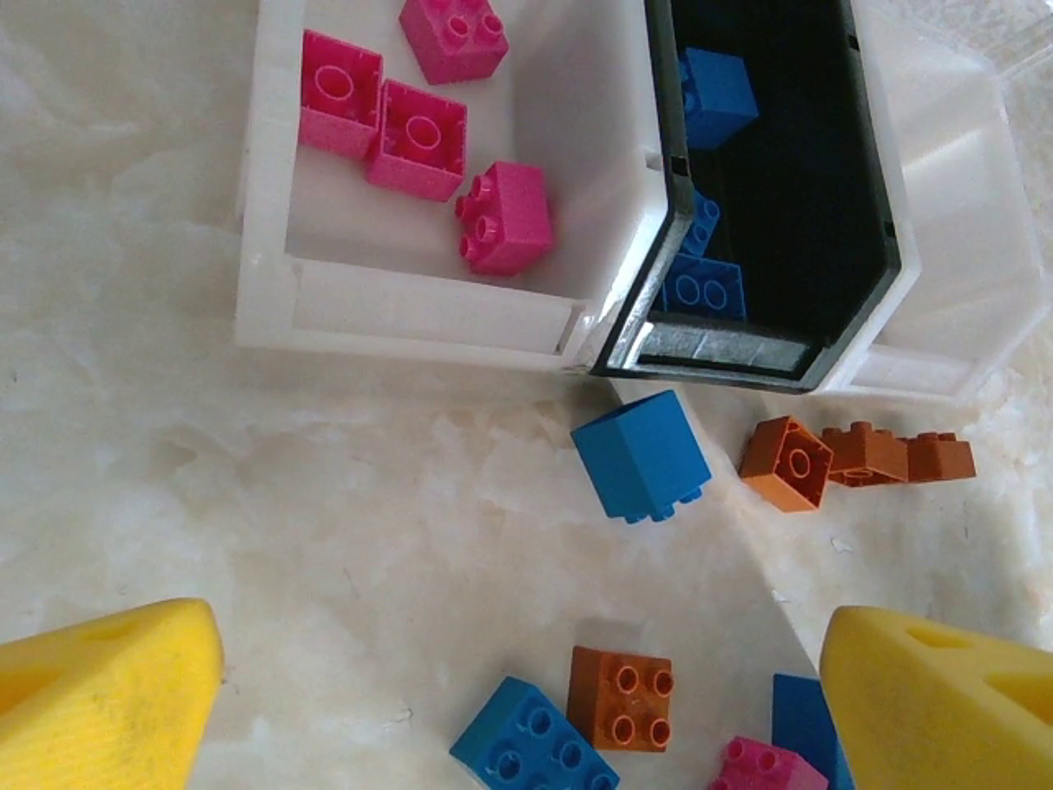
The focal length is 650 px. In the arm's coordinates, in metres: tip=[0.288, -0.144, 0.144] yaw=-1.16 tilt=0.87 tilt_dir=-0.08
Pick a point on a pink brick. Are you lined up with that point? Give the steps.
Pink brick: at (458, 41)
Going straight down, the gripper lands at: (316, 609)
Gap right in the picture ≈ 0.028 m
Gap up in the picture ≈ 0.209 m
Picture right, in the arm's axes = (cos(yaw), sin(yaw)) = (cos(-1.16), sin(-1.16)) = (0.399, -0.917)
Picture up, in the arm's axes = (-sin(yaw), cos(yaw)) = (0.917, 0.399)
Move = gap right · picture right + gap up · picture up = 0.028 · (0.399, -0.917) + 0.209 · (0.917, 0.399) = (0.203, 0.058) m
Goal = tip + move = (0.288, -0.144) + (0.203, 0.058) = (0.491, -0.086) m
Distance to move = √(0.203² + 0.058²) = 0.211 m
Lined up (within 0.02 m)? 0.211 ≥ 0.02, so no
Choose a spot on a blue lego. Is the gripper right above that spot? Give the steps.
Blue lego: at (645, 464)
Going straight down, the gripper lands at: (316, 609)
Gap right in the picture ≈ 0.106 m
Gap up in the picture ≈ 0.050 m
Picture right, in the arm's axes = (cos(yaw), sin(yaw)) = (cos(-1.16), sin(-1.16)) = (0.399, -0.917)
Picture up, in the arm's axes = (-sin(yaw), cos(yaw)) = (0.917, 0.399)
Move = gap right · picture right + gap up · picture up = 0.106 · (0.399, -0.917) + 0.050 · (0.917, 0.399) = (0.088, -0.077) m
Goal = tip + move = (0.288, -0.144) + (0.088, -0.077) = (0.376, -0.221) m
Distance to move = √(0.088² + (-0.077)²) = 0.117 m
Lined up (within 0.02 m)? 0.117 ≥ 0.02, so no
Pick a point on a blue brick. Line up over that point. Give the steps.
Blue brick: at (802, 724)
Going straight down, the gripper lands at: (316, 609)
Gap right in the picture ≈ 0.197 m
Gap up in the picture ≈ -0.048 m
Picture right, in the arm's axes = (cos(yaw), sin(yaw)) = (cos(-1.16), sin(-1.16)) = (0.399, -0.917)
Picture up, in the arm's axes = (-sin(yaw), cos(yaw)) = (0.917, 0.399)
Move = gap right · picture right + gap up · picture up = 0.197 · (0.399, -0.917) + (-0.048) · (0.917, 0.399) = (0.035, -0.200) m
Goal = tip + move = (0.288, -0.144) + (0.035, -0.200) = (0.323, -0.344) m
Distance to move = √(0.035² + (-0.200)²) = 0.203 m
Lined up to begin with (within 0.02 m)? 0.203 ≥ 0.02, so no
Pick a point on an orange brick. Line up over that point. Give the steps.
Orange brick: at (619, 692)
Going straight down, the gripper lands at: (316, 609)
Gap right in the picture ≈ 0.100 m
Gap up in the picture ≈ -0.027 m
Picture right, in the arm's axes = (cos(yaw), sin(yaw)) = (cos(-1.16), sin(-1.16)) = (0.399, -0.917)
Picture up, in the arm's axes = (-sin(yaw), cos(yaw)) = (0.917, 0.399)
Move = gap right · picture right + gap up · picture up = 0.100 · (0.399, -0.917) + (-0.027) · (0.917, 0.399) = (0.015, -0.102) m
Goal = tip + move = (0.288, -0.144) + (0.015, -0.102) = (0.303, -0.246) m
Distance to move = √(0.015² + (-0.102)²) = 0.103 m
Lined up to begin with (within 0.02 m)? 0.103 ≥ 0.02, so no
